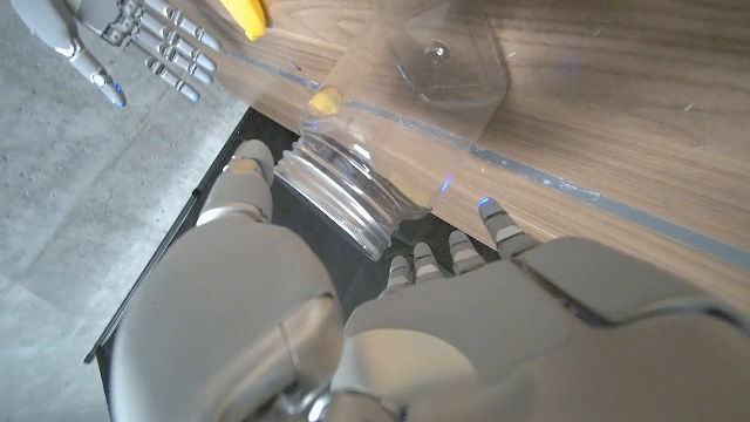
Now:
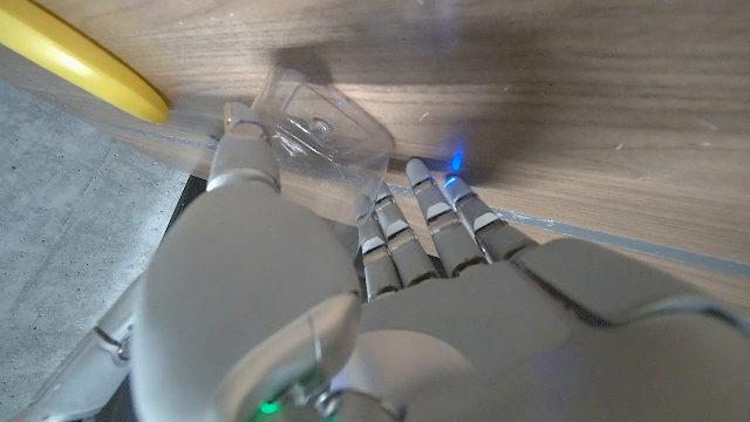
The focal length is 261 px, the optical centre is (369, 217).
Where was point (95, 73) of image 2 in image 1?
out of view
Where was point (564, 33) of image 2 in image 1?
out of view
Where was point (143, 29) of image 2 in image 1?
out of view
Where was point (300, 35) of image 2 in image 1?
out of view
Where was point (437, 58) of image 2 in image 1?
out of view
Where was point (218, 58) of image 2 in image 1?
out of view
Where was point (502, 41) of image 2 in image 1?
out of view
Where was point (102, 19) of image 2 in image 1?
out of view
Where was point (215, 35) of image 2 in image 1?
out of view
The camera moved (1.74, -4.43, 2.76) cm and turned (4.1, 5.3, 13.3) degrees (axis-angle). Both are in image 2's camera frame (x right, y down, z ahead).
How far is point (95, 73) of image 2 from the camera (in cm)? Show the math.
Match in image 1: out of view, so can't triangulate
Depth ≈ 19.5 cm
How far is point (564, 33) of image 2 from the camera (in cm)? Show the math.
Match in image 1: out of view, so can't triangulate
Depth ≈ 7.9 cm
